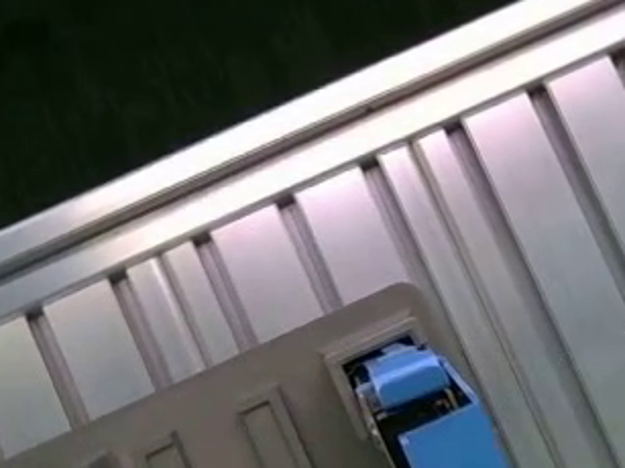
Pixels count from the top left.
Work out how far the holder seen at (231,458) is from the spot at pixel (259,361).
about 0.042 m
ok so the spot at pixel (528,190) and the spot at pixel (294,68), which one is further away from the camera in this shot
the spot at pixel (294,68)
Is the spot at pixel (200,90) or the holder seen at (231,458) the nearer one?
the holder seen at (231,458)
I'd like the distance from the camera to the spot at pixel (251,224).
about 0.348 m
Is the spot at pixel (477,351) nearer to the camera than the spot at pixel (314,27), or the other way round?
the spot at pixel (477,351)
